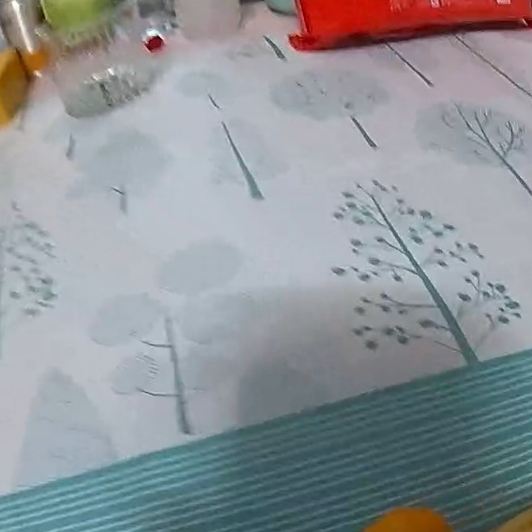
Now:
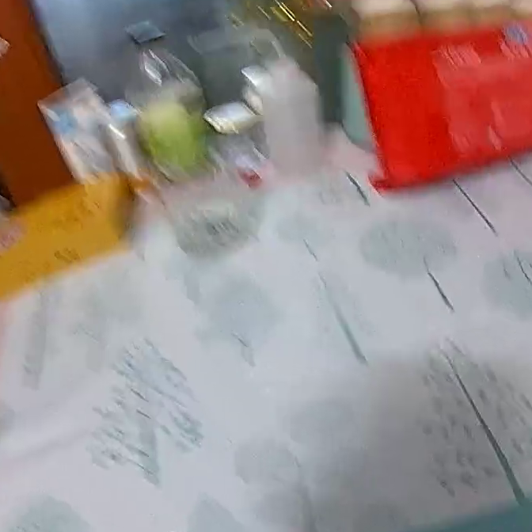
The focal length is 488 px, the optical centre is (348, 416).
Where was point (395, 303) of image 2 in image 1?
[308, 143]
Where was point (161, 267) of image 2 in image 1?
[43, 134]
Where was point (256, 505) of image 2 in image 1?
[114, 375]
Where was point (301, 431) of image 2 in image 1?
[177, 280]
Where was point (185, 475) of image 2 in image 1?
[32, 346]
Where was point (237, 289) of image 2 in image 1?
[121, 141]
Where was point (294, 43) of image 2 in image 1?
out of view
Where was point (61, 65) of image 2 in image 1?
out of view
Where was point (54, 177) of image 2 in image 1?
out of view
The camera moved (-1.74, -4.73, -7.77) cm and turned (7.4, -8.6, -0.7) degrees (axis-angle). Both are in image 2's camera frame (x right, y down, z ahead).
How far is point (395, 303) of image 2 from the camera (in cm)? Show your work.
In image 1: (308, 143)
Lens distortion: too large to triangulate
Depth ≈ 36.8 cm
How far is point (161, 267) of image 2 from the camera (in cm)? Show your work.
In image 1: (43, 134)
Lens distortion: too large to triangulate
Depth ≈ 41.7 cm
